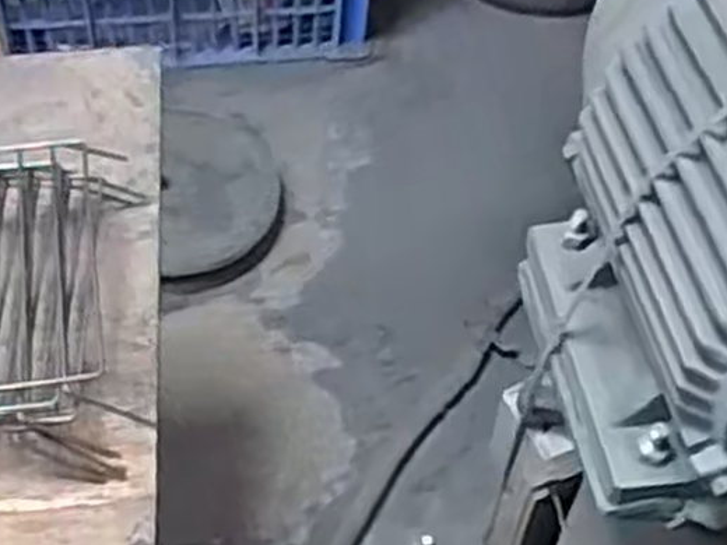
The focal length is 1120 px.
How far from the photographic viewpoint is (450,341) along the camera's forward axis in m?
1.303

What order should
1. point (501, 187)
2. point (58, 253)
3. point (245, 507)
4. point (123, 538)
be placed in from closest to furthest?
1. point (123, 538)
2. point (58, 253)
3. point (245, 507)
4. point (501, 187)

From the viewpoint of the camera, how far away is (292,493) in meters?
1.182

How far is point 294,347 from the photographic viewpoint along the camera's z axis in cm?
130.6

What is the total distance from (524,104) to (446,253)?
0.291m

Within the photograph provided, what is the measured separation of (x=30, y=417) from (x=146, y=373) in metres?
0.094

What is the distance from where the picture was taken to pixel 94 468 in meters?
0.602

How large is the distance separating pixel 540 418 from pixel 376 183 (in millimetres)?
644

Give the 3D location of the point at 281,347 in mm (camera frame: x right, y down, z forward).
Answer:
(-96, 88, 1307)

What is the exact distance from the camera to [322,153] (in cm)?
152.0

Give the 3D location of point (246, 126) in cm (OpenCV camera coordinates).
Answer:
(-16.3, -20.4, 155.6)

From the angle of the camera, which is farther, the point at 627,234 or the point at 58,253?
the point at 58,253

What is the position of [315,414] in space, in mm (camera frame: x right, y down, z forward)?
(-54, 159, 1250)

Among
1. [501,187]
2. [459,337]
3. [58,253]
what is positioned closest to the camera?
[58,253]

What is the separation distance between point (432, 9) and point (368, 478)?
76.5 centimetres

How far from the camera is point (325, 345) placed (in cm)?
130.9

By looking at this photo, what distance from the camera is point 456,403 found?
1239 millimetres

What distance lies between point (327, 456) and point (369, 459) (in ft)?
0.150

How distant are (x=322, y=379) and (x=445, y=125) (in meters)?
0.476

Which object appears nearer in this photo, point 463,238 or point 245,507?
point 245,507

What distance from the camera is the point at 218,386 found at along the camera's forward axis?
126.7cm

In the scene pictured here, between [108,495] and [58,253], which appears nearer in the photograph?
[108,495]

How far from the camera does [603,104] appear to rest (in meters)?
0.639
